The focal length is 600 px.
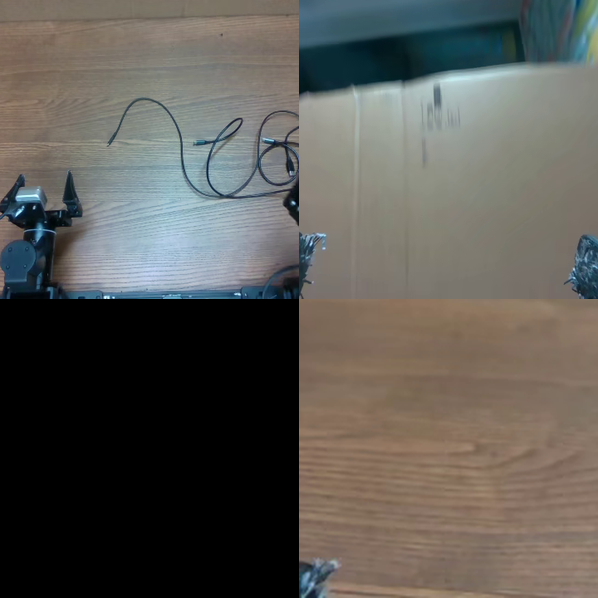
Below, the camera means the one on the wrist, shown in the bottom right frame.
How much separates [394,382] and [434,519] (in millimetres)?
157

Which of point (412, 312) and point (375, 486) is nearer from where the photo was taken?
point (375, 486)

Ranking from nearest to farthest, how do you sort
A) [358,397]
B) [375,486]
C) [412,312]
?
[375,486], [358,397], [412,312]

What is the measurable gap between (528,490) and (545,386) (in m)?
0.125

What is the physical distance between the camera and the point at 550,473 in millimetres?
381

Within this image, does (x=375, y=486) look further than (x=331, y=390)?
No

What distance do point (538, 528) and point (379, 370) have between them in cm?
21.8

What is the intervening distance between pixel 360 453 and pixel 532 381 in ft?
0.468

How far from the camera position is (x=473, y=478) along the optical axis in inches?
15.13

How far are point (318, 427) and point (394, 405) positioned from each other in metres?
0.052

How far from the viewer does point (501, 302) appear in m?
0.604

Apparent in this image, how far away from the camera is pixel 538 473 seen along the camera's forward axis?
38.2 centimetres

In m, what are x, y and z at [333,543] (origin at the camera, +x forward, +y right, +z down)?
(0.351, -0.057, 0.049)

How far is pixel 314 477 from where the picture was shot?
0.397 meters

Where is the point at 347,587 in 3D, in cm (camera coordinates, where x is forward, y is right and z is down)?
(32.5, -4.6, 6.7)

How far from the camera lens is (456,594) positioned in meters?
0.313

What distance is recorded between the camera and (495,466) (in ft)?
1.288

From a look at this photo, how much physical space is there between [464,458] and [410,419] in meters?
0.060

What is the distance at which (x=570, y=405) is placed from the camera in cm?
44.3

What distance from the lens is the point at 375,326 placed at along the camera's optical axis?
568 mm

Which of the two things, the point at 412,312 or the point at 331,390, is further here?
the point at 412,312

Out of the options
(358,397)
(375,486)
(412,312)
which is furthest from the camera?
(412,312)

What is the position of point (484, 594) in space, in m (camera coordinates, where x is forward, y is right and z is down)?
(0.311, 0.019, 0.072)
